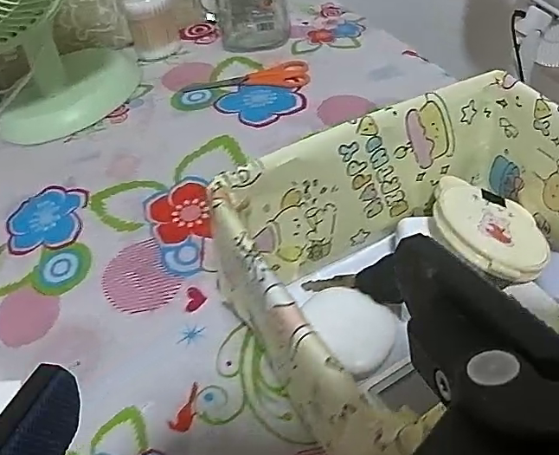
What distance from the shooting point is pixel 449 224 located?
0.887 feet

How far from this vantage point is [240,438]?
25.9cm

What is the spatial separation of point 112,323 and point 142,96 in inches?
11.19

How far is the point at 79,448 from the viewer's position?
0.261 meters

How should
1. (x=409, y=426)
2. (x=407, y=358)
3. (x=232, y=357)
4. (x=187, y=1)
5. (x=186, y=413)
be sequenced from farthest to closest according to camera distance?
1. (x=187, y=1)
2. (x=232, y=357)
3. (x=186, y=413)
4. (x=407, y=358)
5. (x=409, y=426)

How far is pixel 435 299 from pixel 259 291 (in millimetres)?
125

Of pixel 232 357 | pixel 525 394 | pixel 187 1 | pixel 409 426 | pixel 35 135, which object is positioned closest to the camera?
pixel 525 394

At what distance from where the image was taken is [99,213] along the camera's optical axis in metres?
0.398

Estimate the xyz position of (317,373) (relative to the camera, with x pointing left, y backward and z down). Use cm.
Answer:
(-1.3, -17.6, 5.0)

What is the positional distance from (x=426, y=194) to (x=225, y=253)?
0.137 metres

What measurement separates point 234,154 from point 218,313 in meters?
0.157

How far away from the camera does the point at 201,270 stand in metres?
0.345

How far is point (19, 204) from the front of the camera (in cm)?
42.5

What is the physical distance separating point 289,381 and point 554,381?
18.4 centimetres

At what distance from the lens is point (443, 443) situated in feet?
0.202

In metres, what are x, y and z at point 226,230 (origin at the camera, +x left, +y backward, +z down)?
(0.023, -0.230, 0.002)

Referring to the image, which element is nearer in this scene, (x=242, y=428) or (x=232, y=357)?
(x=242, y=428)

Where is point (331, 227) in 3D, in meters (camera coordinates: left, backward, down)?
(-0.029, -0.295, 0.000)

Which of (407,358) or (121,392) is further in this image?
(121,392)

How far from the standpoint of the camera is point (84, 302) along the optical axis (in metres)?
0.336

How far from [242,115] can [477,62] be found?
61.3 cm

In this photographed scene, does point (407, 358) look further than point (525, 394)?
Yes

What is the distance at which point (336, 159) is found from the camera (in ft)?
0.889
